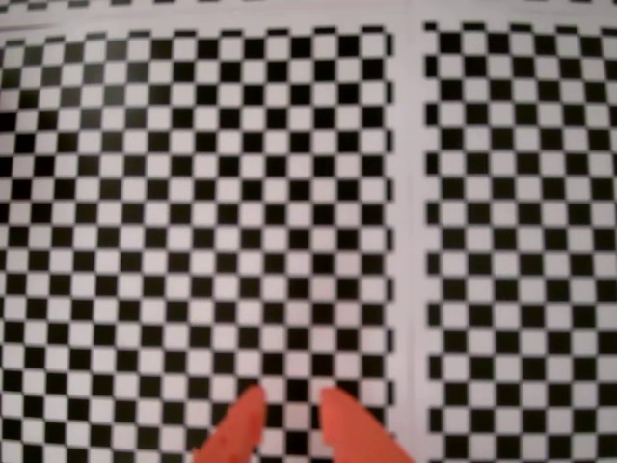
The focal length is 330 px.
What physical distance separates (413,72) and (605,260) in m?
0.073

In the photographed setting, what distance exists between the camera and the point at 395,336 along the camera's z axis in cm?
8.9

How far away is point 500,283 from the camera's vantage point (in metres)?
0.090

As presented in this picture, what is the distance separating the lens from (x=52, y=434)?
88 millimetres

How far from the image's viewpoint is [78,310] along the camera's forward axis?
0.290ft

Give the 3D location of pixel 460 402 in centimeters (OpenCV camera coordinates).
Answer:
(4.1, 4.4, 8.9)

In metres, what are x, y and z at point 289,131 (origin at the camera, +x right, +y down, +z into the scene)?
(-0.005, -0.028, 0.089)

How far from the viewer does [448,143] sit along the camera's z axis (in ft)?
0.296

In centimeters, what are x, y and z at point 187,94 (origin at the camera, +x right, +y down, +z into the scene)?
(-3.1, -3.7, 8.9)

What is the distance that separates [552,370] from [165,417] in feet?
0.341

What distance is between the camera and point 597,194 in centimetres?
9.0

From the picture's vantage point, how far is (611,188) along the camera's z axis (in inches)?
3.56

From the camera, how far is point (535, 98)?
0.091 meters

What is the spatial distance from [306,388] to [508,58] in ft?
0.341

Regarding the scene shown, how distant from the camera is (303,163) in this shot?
8.9cm

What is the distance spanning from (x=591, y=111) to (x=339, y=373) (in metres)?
0.099

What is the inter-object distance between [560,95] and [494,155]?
0.025 metres

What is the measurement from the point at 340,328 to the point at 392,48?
76 mm
